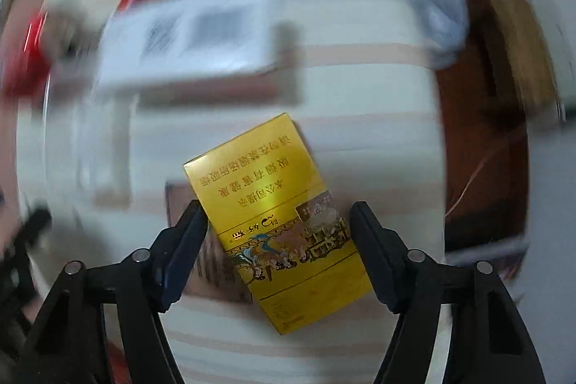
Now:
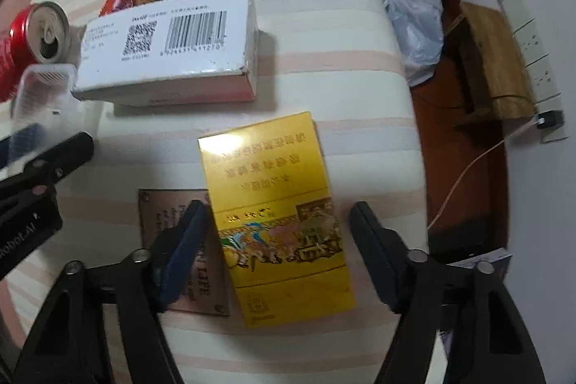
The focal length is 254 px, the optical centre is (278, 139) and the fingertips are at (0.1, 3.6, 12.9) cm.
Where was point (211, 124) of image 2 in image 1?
[237, 117]
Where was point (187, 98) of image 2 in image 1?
[211, 93]
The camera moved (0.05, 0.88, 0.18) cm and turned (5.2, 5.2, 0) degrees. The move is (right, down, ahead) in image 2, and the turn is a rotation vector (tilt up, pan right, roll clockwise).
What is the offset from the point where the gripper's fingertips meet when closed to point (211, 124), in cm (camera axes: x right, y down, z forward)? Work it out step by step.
Same point in image 1: (237, 117)
Lens distortion: small
Without the rotation = (237, 117) rotated by (-5.2, -5.2, 0) degrees = (213, 140)
Disparity in y = 140 − 124 = 16 px
Pixels from centre = 140 − 139 = 1 px
Depth = (focal length × move down − pixels from centre × move ahead) / disparity = (254 × 0.88 − 1 × 0.18) / 16 = (223.52 − 0.18) / 16 = 223.34 / 16 = 14.0 cm
Right of the camera = (x − centre x) × depth / focal length = (211 − 278) × 14.0 / 254 = -3.7 cm
Down from the camera = (y − centre y) × depth / focal length = (124 − 139) × 14.0 / 254 = -0.8 cm
Offset = (right, down, depth) − fingertips = (-3.7, -0.8, 14.0) − (0.1, 3.6, 12.9) = (-3.8, -4.4, 1.1) cm
If I closed now, would that point be between the fingertips? no
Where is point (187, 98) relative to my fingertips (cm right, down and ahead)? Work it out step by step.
Same point in image 1: (211, 93)
Lens distortion: small
Without the rotation = (211, 93) rotated by (-5.2, -5.2, 0) degrees = (187, 116)
Disparity in y = 116 − 98 = 18 px
Pixels from centre = 116 − 139 = -23 px
Depth = (focal length × move down − pixels from centre × move ahead) / disparity = (254 × 0.88 − (-23) × 0.18) / 18 = (223.52 − (-4.14)) / 18 = 227.66 / 18 = 12.6 cm
Right of the camera ≈ -4.8 cm
Down from the camera ≈ -2.2 cm
Offset = (right, down, depth) − fingertips = (-4.8, -2.2, 12.6) − (0.1, 3.6, 12.9) = (-4.9, -5.8, -0.3) cm
If I closed now, would that point be between the fingertips? no
